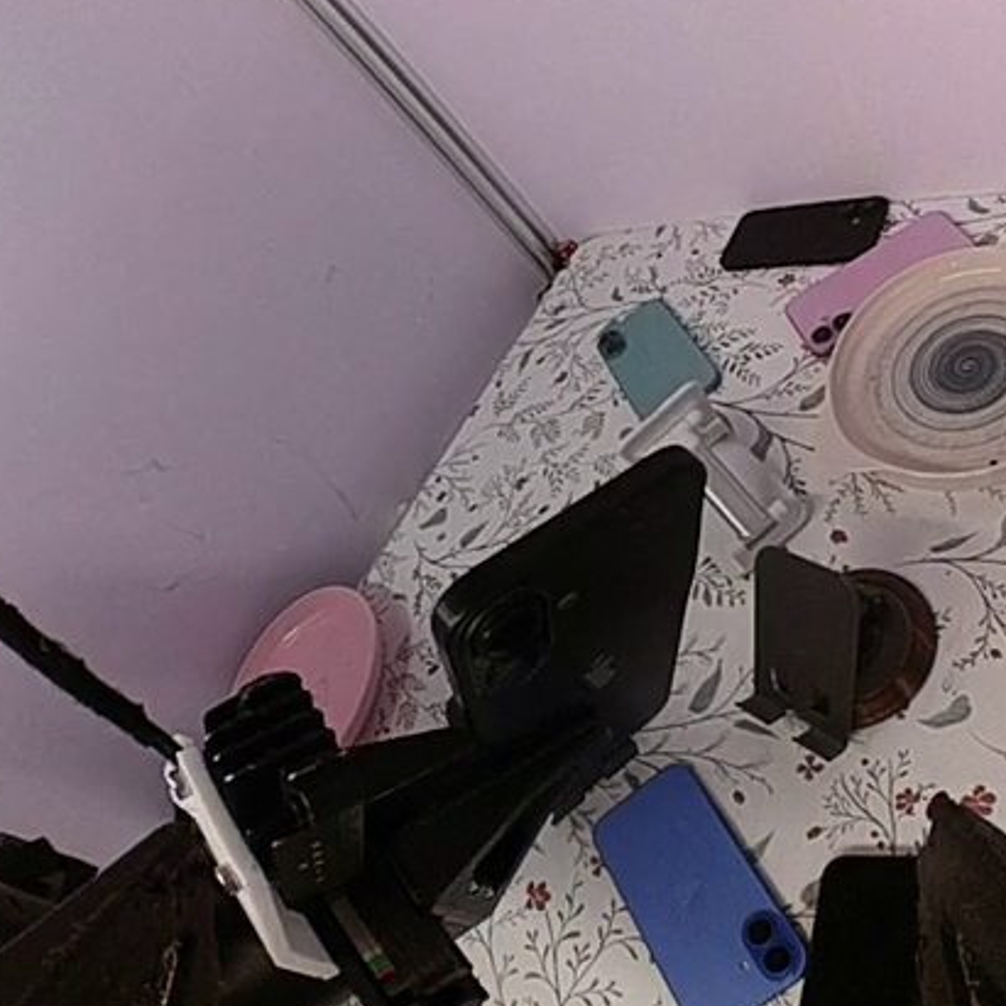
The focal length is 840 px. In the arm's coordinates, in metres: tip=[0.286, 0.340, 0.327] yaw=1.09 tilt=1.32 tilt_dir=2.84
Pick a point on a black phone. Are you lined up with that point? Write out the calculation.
Black phone: pixel (862, 985)
Going straight down, the gripper lands at: (992, 1002)
Offset right in the picture ≈ -0.054 m
Offset up in the picture ≈ 0.024 m
Picture right, in the arm's axes = (cos(yaw), sin(yaw)) = (cos(1.09), sin(1.09)) = (0.462, 0.887)
Picture up, in the arm's axes = (-sin(yaw), cos(yaw)) = (-0.887, 0.462)
Move = offset right × picture right + offset up × picture up = -0.054 × (0.462, 0.887) + 0.024 × (-0.887, 0.462) = (-0.046, -0.037) m
New position = tip + move = (0.286, 0.340) + (-0.046, -0.037) = (0.240, 0.303) m
Length of the move = √((-0.046)² + (-0.037)²) = 0.059 m
Lined up (within 0.02 m)? 0.059 ≥ 0.02, so no
